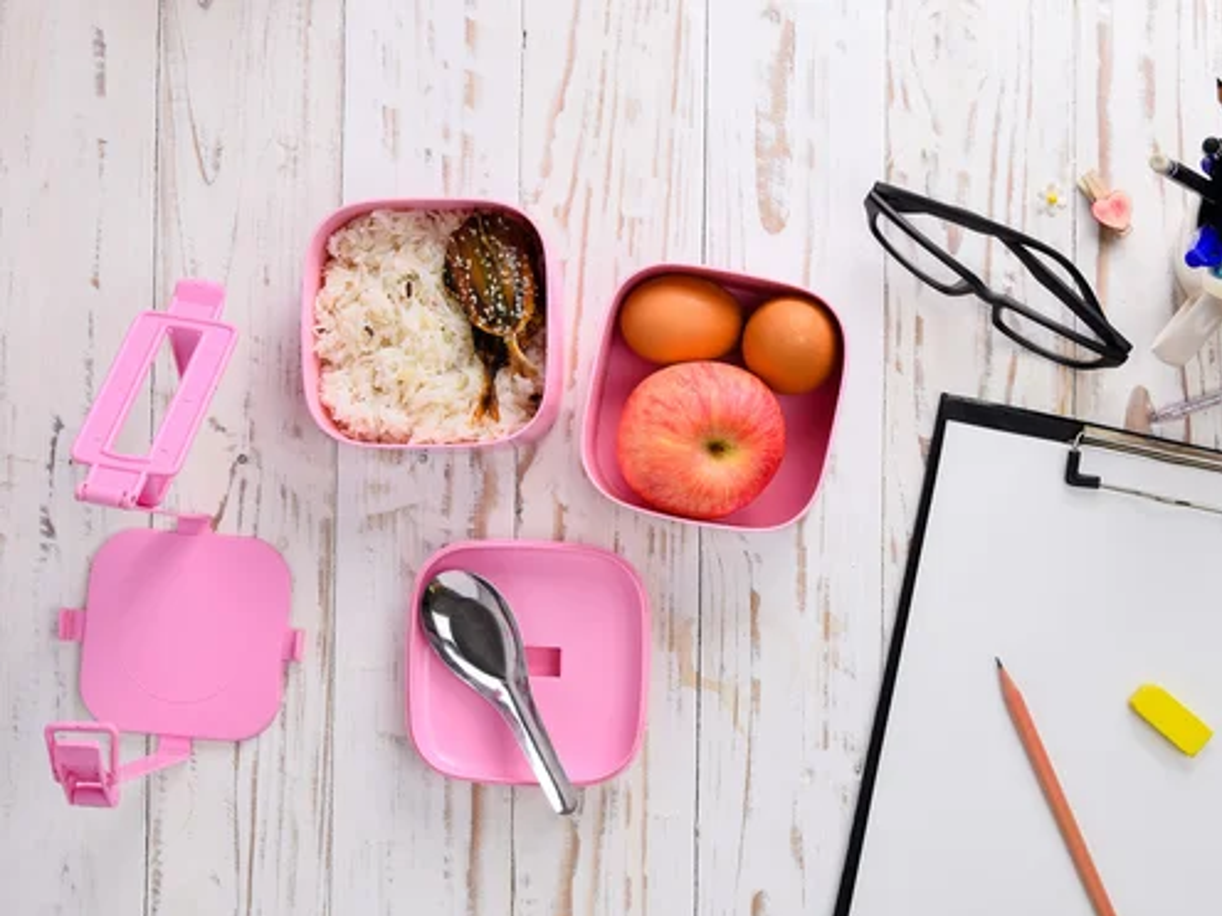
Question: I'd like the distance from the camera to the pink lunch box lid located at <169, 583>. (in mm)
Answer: About 763 mm.

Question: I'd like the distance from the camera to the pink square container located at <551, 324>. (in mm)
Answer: About 724 mm.

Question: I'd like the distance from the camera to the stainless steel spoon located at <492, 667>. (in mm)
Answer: About 746 mm.

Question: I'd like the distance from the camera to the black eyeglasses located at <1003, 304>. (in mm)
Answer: About 749 mm.

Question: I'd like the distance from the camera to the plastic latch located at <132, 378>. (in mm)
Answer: About 677 mm.

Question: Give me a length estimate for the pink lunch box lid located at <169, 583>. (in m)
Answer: 0.231 m.

